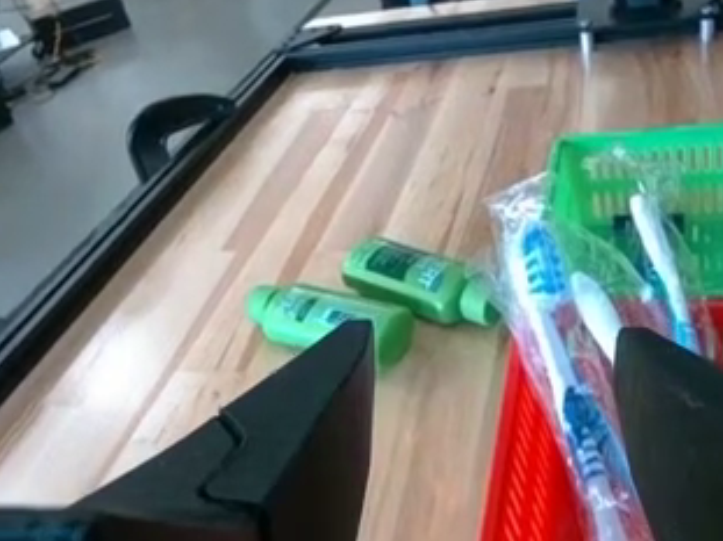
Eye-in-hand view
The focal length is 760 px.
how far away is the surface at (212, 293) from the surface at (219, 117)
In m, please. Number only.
0.248
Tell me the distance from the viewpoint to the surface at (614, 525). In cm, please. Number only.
24.5
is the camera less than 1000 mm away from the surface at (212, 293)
yes
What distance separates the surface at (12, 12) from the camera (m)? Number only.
4.660
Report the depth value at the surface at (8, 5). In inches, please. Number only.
184.1
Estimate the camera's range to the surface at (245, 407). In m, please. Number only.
0.080
